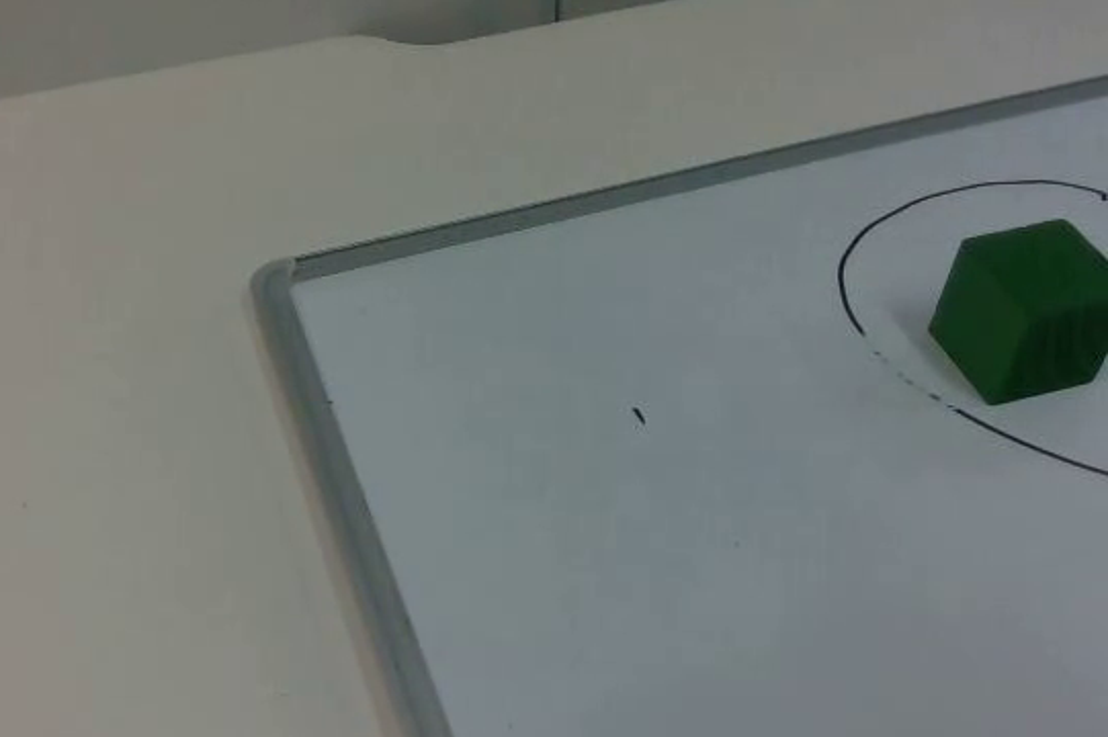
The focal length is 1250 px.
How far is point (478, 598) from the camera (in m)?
0.463
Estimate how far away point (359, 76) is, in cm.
70.7
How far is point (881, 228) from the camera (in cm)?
59.9
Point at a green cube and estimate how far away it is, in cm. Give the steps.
Position in the image: (1023, 314)
Edge pixels: (1003, 229), (1040, 395)
Span in the image = √((1040 - 1003)² + (395 - 229)²) = 170 px
Actual span ≈ 6.9 cm
Distance = focal length × actual span / span in the image = 1250 × 6.9 / 170 = 50.7 cm
